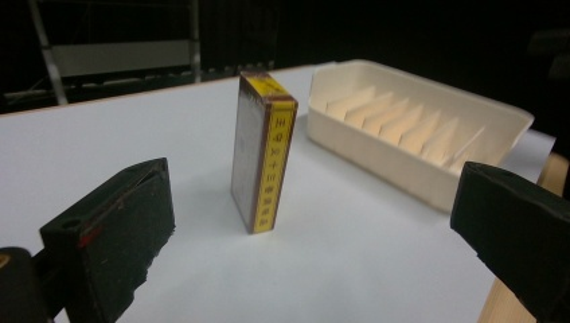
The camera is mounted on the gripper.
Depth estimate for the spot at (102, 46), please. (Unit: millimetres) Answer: Looks like 1471mm.
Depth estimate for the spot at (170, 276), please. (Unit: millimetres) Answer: Looks like 209mm.
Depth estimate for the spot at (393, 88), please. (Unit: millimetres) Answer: Looks like 426mm.
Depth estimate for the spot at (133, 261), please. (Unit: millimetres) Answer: Looks like 72mm.
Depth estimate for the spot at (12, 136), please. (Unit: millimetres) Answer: Looks like 318mm.
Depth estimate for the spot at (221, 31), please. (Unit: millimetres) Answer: Looks like 2315mm.
